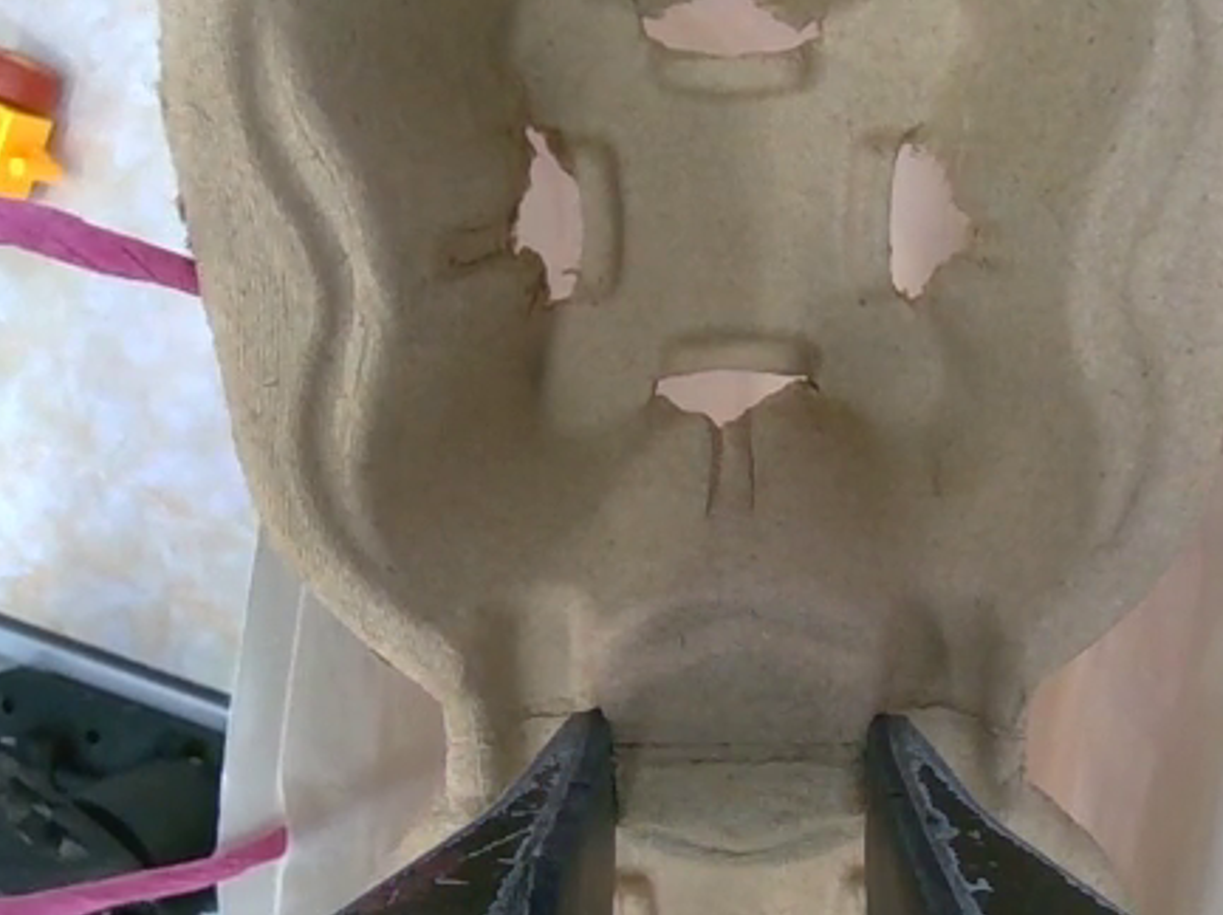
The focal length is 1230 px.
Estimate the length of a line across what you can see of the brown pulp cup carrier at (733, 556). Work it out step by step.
Real span: about 9.4 cm
Endpoints: (286, 556), (1173, 556)
Span in the image = 1173 - 286 = 887 px
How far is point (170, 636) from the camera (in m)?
0.479
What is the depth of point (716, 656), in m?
0.137
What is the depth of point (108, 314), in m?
0.459
